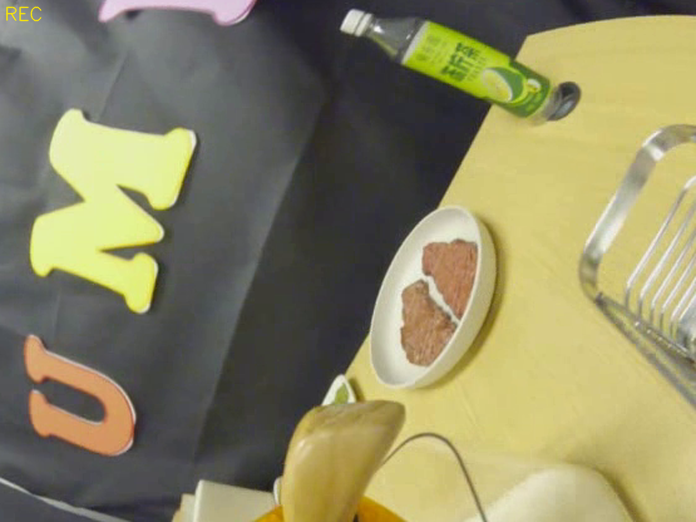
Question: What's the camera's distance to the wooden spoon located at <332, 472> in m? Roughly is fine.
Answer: Close to 0.08 metres.

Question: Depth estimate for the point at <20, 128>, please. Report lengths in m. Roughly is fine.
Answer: The depth is 0.53 metres.

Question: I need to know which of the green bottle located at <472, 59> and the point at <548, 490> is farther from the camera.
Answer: The green bottle located at <472, 59> is deeper.

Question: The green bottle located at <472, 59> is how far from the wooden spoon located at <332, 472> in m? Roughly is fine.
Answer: Straight line: 0.37 metres.

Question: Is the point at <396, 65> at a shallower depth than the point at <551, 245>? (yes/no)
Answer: no

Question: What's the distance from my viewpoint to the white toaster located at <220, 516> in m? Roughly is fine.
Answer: It's about 0.48 metres away.

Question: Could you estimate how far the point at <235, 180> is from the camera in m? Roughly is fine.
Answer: I'd say 0.60 metres.

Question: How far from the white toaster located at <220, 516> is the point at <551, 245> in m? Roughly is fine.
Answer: Roughly 0.61 metres.

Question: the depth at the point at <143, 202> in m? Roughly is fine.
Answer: Roughly 0.60 metres from the viewpoint.

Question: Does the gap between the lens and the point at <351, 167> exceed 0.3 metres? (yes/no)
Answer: yes

